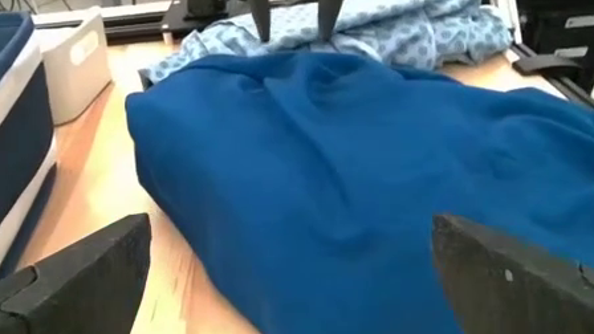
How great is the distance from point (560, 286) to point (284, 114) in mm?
173

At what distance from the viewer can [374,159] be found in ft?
0.673

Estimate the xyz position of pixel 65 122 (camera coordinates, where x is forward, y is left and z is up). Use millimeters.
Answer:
(425, 242, 46)

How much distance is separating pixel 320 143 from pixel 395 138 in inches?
1.53

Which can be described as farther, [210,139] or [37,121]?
[37,121]

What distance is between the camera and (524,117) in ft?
0.849

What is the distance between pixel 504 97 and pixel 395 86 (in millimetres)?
71

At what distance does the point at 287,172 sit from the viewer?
209 millimetres

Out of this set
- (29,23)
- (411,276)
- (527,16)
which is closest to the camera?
(411,276)

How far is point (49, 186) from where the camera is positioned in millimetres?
334

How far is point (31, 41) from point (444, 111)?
276 millimetres

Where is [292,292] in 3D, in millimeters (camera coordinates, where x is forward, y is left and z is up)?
(194, 3, -56)

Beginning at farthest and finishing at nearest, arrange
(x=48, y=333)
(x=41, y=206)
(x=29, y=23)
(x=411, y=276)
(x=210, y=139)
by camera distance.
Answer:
(x=41, y=206), (x=29, y=23), (x=210, y=139), (x=411, y=276), (x=48, y=333)

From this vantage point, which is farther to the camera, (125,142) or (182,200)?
(125,142)

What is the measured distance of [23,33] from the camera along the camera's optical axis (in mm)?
268

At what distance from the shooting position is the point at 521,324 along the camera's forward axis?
0.081 m

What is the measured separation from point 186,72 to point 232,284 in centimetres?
14.9

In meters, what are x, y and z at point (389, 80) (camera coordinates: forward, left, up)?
(0.258, -0.053, 0.051)

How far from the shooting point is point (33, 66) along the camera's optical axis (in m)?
0.292

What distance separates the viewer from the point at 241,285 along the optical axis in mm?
225

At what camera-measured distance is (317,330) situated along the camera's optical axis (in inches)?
7.57

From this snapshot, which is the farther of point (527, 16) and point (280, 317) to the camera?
point (527, 16)
